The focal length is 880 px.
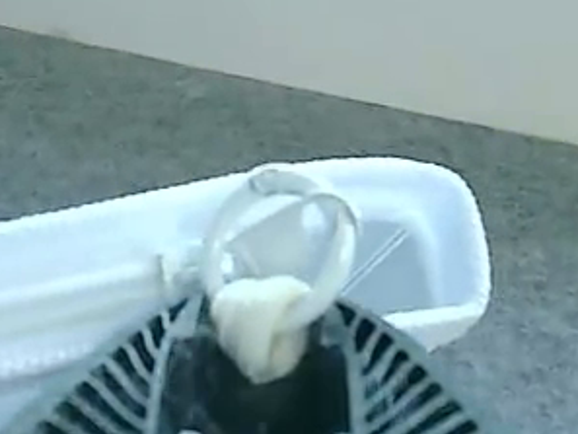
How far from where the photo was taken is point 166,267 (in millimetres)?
143

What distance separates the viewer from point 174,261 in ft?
0.471

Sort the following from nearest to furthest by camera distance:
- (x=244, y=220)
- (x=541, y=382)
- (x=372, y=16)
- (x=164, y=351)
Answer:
(x=164, y=351), (x=244, y=220), (x=541, y=382), (x=372, y=16)

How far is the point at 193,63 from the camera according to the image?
0.552m

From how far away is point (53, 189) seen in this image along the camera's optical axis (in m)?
0.448

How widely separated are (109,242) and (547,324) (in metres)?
0.318

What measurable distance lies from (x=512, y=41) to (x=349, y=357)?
0.433m

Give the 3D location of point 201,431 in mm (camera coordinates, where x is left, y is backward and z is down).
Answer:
(12, -125, 29)

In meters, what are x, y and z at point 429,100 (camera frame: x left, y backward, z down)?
(-0.088, -0.545, -0.073)

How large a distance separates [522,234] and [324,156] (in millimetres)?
120

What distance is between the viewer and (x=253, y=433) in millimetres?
122

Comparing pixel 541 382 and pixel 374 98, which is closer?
pixel 541 382

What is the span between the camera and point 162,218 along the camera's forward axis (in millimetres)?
144

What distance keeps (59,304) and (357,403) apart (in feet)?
0.189

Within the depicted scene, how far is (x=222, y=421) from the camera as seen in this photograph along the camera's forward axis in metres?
0.122

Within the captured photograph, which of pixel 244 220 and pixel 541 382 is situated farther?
pixel 541 382

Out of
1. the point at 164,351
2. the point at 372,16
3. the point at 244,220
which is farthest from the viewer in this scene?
the point at 372,16

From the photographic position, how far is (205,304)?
5.03 inches

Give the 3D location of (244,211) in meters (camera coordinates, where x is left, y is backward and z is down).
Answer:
(0.007, -0.139, -0.001)

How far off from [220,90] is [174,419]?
452 mm

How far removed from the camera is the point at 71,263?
5.64 inches

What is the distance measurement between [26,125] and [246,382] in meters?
0.401

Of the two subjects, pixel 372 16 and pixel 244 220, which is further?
pixel 372 16
